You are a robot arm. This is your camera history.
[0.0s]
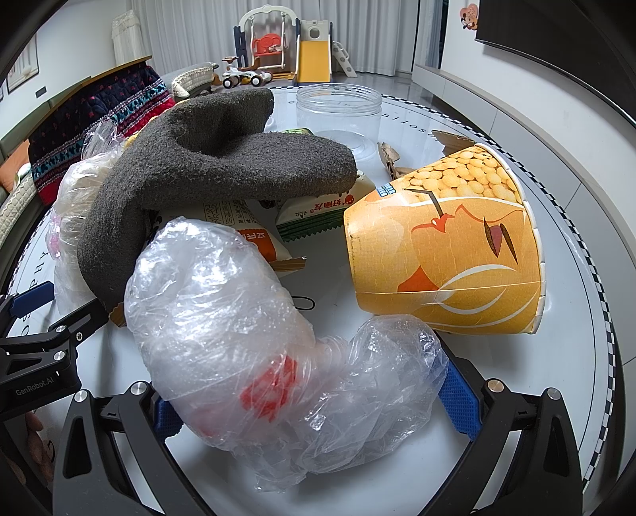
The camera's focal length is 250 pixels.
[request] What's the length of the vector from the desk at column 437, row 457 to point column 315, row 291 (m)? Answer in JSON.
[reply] {"result_m": 0.109}
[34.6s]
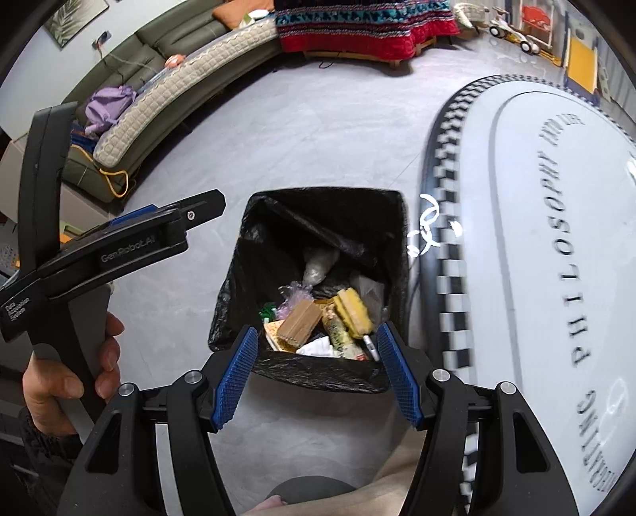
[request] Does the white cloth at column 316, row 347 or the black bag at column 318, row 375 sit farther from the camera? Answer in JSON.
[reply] {"result": "white cloth"}
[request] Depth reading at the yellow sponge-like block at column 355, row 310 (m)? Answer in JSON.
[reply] {"result_m": 0.496}
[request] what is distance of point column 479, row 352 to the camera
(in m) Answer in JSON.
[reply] {"result_m": 0.127}
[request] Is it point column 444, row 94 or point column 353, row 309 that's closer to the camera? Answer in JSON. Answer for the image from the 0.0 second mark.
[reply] {"result": "point column 353, row 309"}
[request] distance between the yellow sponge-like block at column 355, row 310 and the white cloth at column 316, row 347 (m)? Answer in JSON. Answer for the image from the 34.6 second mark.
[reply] {"result_m": 0.119}
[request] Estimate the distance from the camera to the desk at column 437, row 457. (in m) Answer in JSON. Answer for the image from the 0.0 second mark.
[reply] {"result_m": 0.078}
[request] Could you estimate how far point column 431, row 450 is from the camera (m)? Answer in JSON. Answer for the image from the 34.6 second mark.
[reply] {"result_m": 0.044}
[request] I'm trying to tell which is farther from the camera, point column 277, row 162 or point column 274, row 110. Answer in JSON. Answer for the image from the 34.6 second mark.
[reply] {"result": "point column 274, row 110"}
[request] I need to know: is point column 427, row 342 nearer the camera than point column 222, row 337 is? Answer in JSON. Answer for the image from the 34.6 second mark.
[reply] {"result": true}
